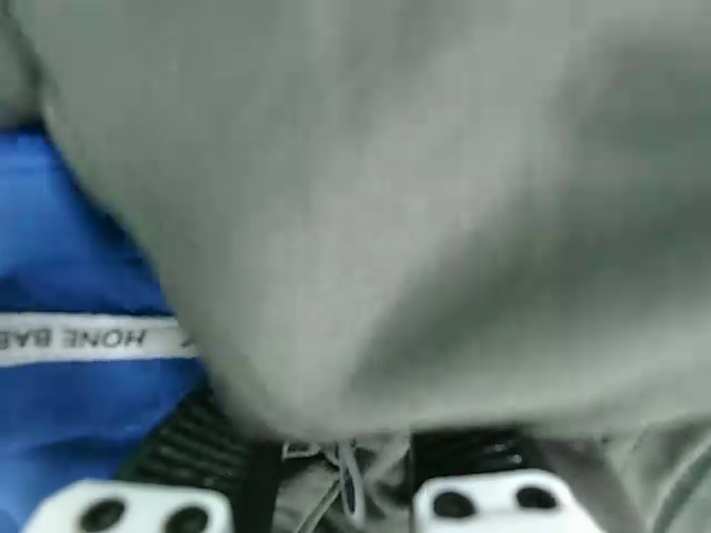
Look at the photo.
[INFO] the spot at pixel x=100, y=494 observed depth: 98mm.
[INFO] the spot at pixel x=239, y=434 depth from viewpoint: 126mm.
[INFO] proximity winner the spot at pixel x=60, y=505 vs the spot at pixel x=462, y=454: The spot at pixel x=60, y=505.
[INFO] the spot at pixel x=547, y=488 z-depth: 102mm.
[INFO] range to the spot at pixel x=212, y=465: 114mm.
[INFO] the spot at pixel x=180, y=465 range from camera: 112mm.
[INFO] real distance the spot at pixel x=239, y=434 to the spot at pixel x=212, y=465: 12mm.
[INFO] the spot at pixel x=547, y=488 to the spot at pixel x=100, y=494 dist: 88mm.
